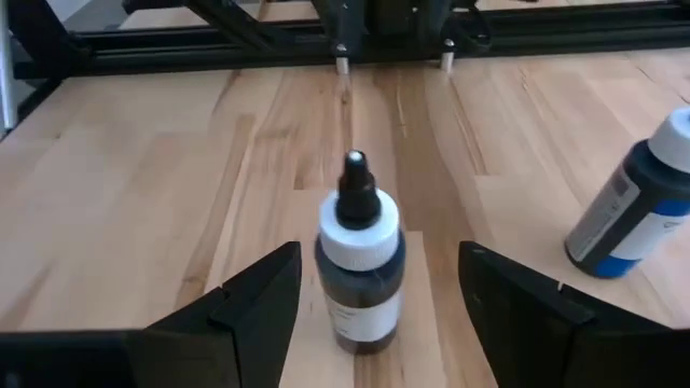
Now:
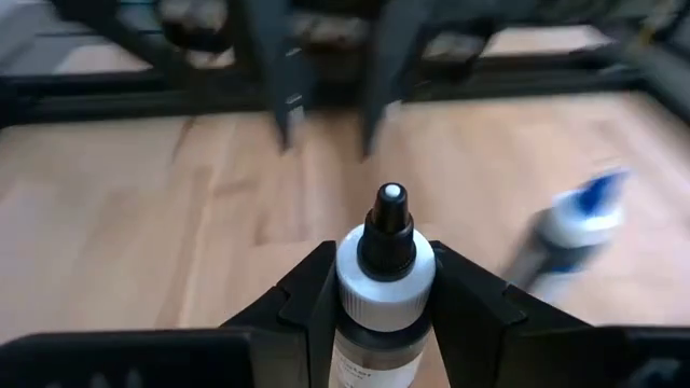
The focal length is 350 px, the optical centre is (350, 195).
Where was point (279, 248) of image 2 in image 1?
[320, 193]
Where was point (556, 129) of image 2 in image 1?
[643, 83]
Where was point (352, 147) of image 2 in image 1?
[402, 98]
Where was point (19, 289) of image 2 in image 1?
[69, 219]
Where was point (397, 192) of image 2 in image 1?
moved
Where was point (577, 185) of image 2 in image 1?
hidden
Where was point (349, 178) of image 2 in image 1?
[398, 128]
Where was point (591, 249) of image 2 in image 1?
out of view
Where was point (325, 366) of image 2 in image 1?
on the gripper
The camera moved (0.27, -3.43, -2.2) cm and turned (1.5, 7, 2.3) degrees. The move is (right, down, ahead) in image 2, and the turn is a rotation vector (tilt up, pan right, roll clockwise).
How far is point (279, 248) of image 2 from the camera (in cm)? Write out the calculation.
Same point in image 1: (320, 193)
Lens distortion: small
Corrected for the turn = (320, 193) rotated by (-1.5, -7, -2.3) degrees = (276, 204)
Parallax in y = 204 - 248 = -44 px
Pixels from centre = 204 - 195 = 9 px
Depth = (focal length · move down - pixels from centre · move ahead) / parallax = (350 · (-3.43) - 9 · (-2.2)) / (-44) = (-1200.5 - (-19.8)) / (-44) = -1180.7 / (-44) = 26.8 cm
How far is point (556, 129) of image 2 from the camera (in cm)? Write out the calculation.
Same point in image 1: (643, 83)
Lens distortion: small
Corrected for the turn = (643, 83) rotated by (-1.5, -7, -2.3) degrees = (571, 92)
Parallax in y = 92 - 129 = -37 px
Pixels from centre = 92 - 195 = -103 px
Depth = (focal length · move down - pixels from centre · move ahead) / parallax = (350 · (-3.43) - (-103) · (-2.2)) / (-37) = (-1200.5 - 226.6) / (-37) = -1427.1 / (-37) = 38.6 cm
